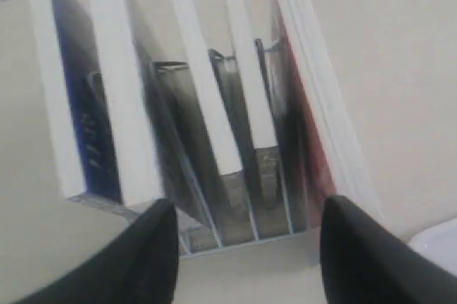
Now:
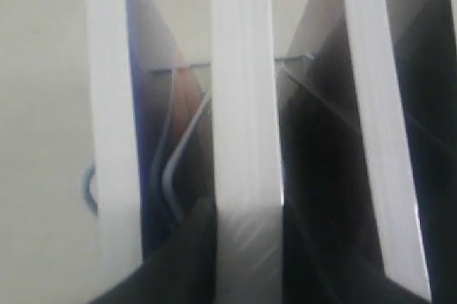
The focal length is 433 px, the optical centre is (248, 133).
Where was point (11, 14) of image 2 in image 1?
[8, 56]
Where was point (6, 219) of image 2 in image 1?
[9, 206]
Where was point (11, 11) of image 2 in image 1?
[7, 55]
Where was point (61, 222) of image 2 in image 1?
[52, 201]
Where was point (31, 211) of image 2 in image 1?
[28, 197]
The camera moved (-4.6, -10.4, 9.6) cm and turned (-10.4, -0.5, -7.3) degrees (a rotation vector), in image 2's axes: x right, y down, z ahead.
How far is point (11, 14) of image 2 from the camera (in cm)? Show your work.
Same point in image 1: (8, 56)
Lens distortion: small
With the camera's turn undone = (8, 56) rotated by (10.4, 0.5, 7.3) degrees = (17, -60)
Shift in y = -60 - 14 = -74 px
Pixels from centre = -60 - 133 = -193 px
Depth = (focal length * move down - pixels from centre * move ahead) / shift = (433 * (-10.4) - (-193) * 9.6) / (-74) = (-4503.2 - (-1852.8)) / (-74) = -2650.4 / (-74) = 35.8 cm
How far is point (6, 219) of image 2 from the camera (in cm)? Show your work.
Same point in image 1: (9, 206)
Lens distortion: small
With the camera's turn undone = (9, 206) rotated by (10.4, 0.5, 7.3) degrees = (13, 97)
Shift in y = 97 - 219 = -122 px
Pixels from centre = 97 - 133 = -36 px
Depth = (focal length * move down - pixels from centre * move ahead) / shift = (433 * (-10.4) - (-36) * 9.6) / (-122) = (-4503.2 - (-345.6)) / (-122) = -4157.6 / (-122) = 34.1 cm
